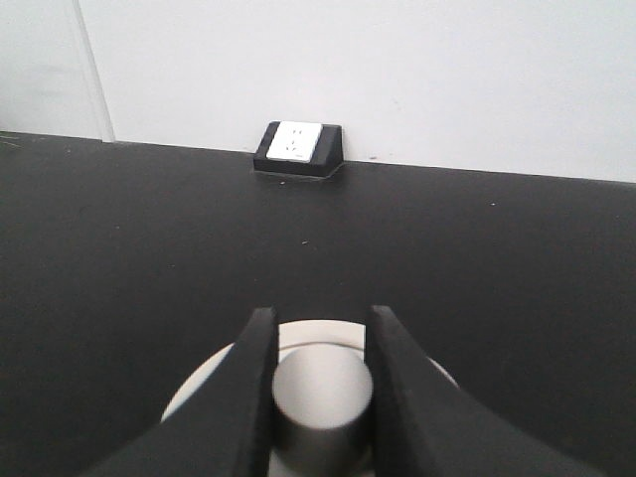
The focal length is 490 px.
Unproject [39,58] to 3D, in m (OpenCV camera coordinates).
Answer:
(-0.636, -0.377, 1.126)

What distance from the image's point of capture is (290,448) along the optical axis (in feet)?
0.32

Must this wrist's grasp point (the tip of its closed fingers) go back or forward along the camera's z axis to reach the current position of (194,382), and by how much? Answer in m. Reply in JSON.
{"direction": "forward", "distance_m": 0.203}

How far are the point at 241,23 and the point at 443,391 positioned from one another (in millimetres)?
906

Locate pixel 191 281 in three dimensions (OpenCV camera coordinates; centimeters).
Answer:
(-15.7, 7.2, 60.7)

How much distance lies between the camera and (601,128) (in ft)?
2.42

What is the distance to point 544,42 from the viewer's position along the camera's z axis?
28.02 inches

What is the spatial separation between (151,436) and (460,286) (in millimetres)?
524

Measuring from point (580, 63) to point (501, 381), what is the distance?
505mm

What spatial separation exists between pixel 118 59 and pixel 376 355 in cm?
109.6

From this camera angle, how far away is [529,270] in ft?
1.89

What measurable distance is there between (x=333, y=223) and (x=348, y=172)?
0.624ft

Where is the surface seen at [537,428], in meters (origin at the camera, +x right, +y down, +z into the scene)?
(0.171, 0.162, 0.389)

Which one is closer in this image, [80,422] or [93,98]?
[80,422]

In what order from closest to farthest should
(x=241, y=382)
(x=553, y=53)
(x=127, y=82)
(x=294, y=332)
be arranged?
1. (x=241, y=382)
2. (x=294, y=332)
3. (x=553, y=53)
4. (x=127, y=82)

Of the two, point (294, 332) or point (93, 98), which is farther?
point (93, 98)

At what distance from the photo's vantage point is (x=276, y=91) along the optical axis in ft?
3.04

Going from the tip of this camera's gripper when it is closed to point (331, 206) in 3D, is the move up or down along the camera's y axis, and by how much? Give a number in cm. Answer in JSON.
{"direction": "up", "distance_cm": 5.6}

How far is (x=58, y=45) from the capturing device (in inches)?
42.79

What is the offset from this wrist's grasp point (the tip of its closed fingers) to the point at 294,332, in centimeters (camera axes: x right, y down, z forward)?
(-0.7, 0.3, 2.9)

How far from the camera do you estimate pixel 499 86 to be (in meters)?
0.77

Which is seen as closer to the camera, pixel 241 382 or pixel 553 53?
pixel 241 382

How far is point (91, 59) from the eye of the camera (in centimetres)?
106.6

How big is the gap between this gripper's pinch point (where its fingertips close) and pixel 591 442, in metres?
0.35

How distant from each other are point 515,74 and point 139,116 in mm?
774

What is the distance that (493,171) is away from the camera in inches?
32.69

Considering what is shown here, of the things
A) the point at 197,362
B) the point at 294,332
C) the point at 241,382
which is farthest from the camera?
the point at 197,362
